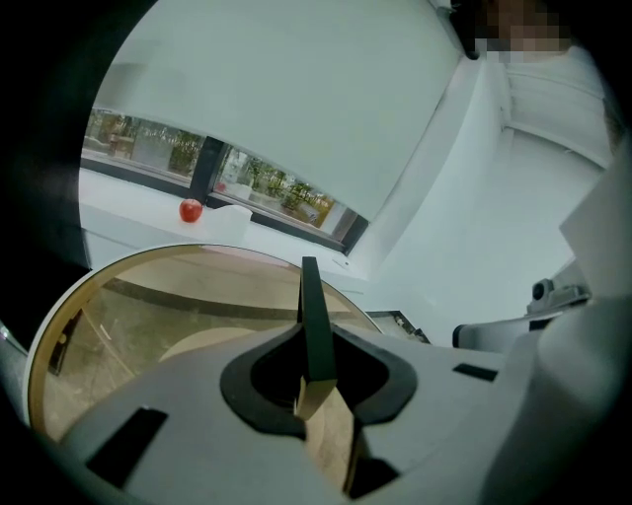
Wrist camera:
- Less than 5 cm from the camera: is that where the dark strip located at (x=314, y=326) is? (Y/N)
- N
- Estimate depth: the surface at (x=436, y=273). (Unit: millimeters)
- It's roughly 1315 mm from the lens.
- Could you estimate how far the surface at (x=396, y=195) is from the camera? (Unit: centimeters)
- 79.5 cm.
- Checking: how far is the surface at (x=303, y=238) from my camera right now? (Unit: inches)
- I'd say 34.0 in.
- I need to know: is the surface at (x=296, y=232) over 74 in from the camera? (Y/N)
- N
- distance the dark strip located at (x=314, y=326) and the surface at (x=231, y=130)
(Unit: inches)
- Best guess: 25.0 in.
